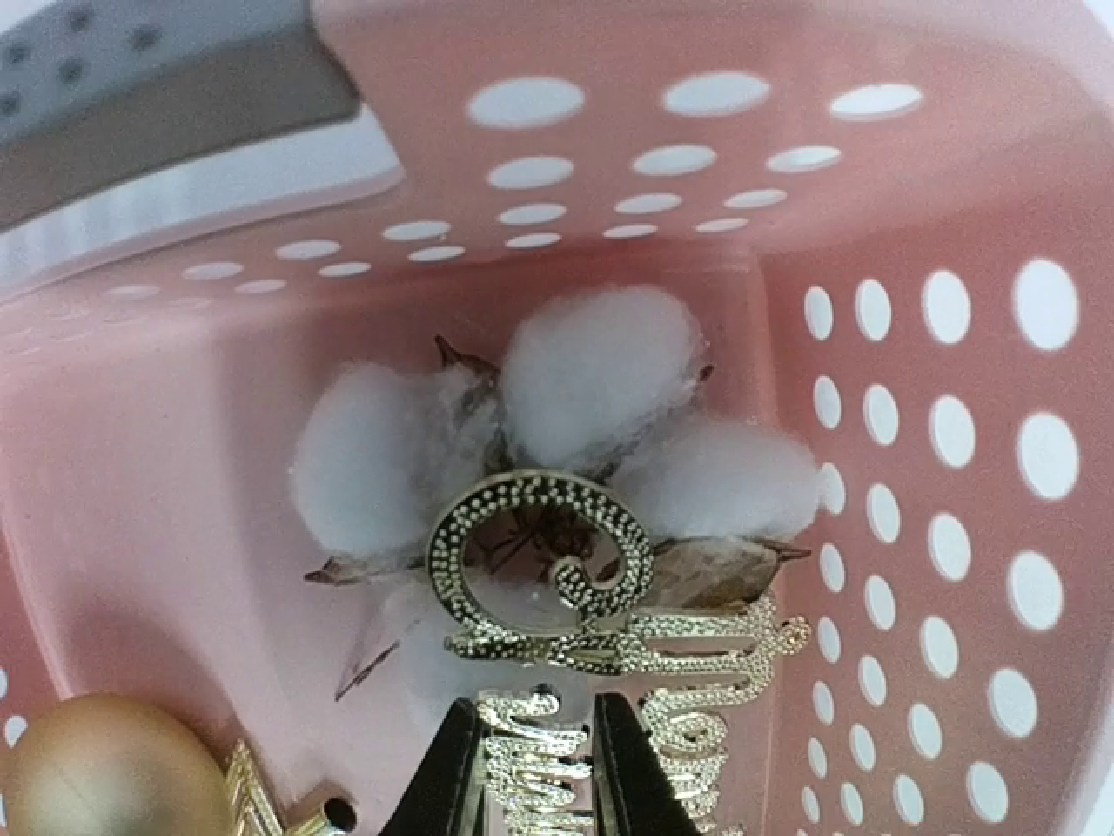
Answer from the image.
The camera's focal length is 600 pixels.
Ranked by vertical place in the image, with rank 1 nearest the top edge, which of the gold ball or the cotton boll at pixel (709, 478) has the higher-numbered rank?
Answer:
the gold ball
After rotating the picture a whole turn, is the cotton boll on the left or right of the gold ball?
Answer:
right
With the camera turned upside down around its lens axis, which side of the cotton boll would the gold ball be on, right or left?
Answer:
right
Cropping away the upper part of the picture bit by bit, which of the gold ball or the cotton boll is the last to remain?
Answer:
the gold ball
